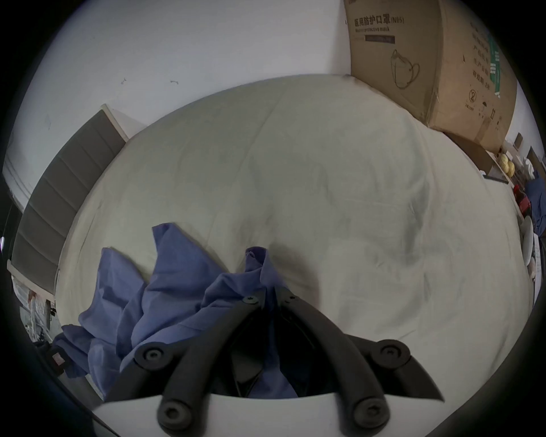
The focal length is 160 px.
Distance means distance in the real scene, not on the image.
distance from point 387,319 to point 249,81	965 mm
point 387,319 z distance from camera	92 mm
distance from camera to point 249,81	623 mm
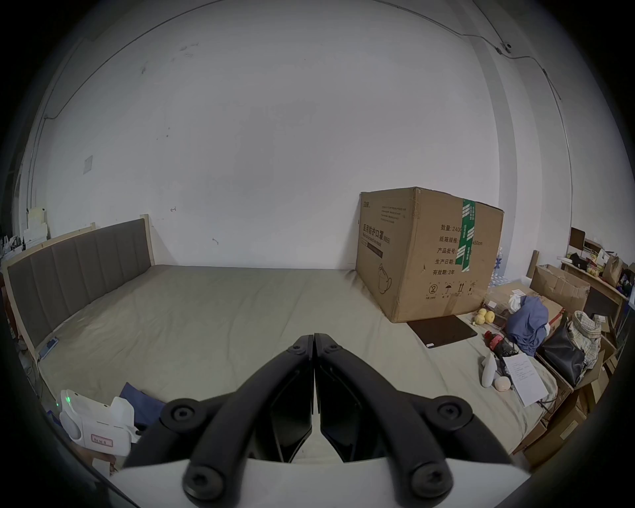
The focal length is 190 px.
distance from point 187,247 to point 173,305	605 mm
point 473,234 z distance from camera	572 mm
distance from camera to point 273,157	1008 mm
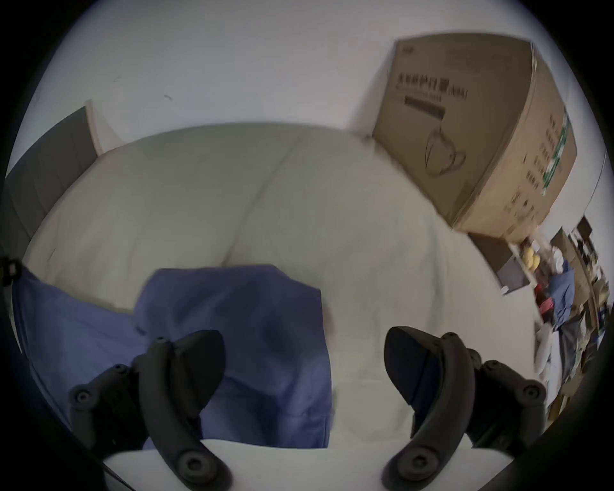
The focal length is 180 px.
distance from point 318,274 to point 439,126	446 mm
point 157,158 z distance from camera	310 mm
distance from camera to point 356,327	150 mm
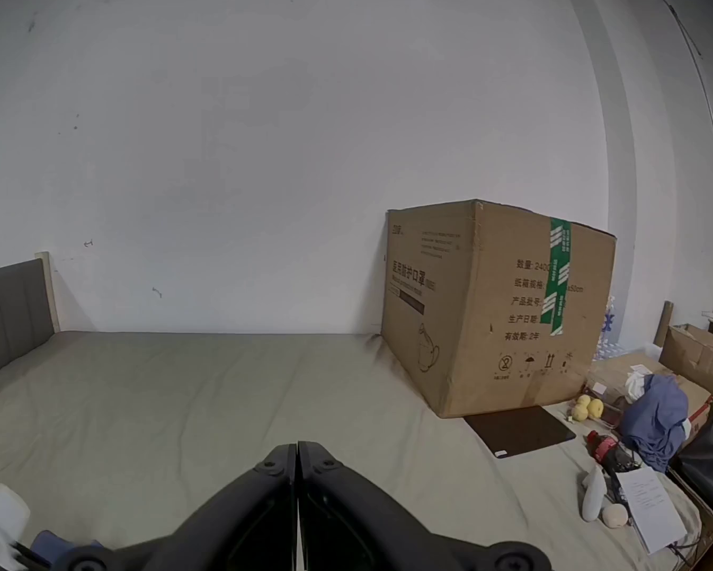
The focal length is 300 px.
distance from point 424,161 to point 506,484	1118 mm
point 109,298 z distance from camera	979 mm
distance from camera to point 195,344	947 mm
